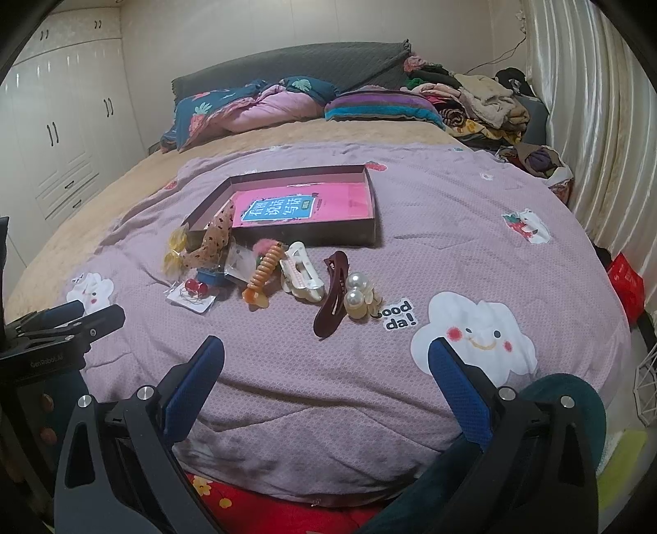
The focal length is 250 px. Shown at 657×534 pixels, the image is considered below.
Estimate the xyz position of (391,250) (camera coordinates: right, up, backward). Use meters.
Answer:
(0.086, 0.026, -0.323)

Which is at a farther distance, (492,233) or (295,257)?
(492,233)

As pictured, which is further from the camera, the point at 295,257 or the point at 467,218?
the point at 467,218

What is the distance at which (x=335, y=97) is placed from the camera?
4.033ft

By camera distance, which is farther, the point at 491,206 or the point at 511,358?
the point at 491,206

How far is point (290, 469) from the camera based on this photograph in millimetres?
178

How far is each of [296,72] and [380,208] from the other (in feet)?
6.571

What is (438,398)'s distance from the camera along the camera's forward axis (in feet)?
0.619

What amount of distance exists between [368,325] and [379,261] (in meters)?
0.093

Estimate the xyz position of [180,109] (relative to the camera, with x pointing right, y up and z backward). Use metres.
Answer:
(-0.916, 1.003, -1.141)

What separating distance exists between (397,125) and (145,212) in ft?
3.534

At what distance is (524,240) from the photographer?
0.317 m

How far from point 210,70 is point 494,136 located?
243.7 cm

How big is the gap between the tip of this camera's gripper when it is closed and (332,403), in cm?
10.7

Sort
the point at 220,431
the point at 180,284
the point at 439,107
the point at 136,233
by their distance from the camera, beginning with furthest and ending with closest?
the point at 439,107, the point at 136,233, the point at 180,284, the point at 220,431

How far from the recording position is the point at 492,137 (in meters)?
1.303

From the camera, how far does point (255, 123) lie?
1218 millimetres

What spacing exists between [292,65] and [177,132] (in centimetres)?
115.3

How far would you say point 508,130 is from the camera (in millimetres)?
1240

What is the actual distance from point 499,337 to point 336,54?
7.498ft

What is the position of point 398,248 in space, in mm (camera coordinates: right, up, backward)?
(95, 29, -324)

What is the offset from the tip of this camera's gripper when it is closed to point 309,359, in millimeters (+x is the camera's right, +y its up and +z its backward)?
(-17, -47, -96)

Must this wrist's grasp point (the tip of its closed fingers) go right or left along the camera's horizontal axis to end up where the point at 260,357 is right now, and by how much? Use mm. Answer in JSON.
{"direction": "left", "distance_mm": 65}

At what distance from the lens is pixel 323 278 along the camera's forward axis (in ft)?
0.980

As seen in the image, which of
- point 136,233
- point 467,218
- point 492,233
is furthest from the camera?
point 136,233

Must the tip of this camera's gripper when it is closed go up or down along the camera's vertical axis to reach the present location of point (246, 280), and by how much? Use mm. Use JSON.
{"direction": "up", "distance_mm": 24}

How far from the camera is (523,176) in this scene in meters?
0.483
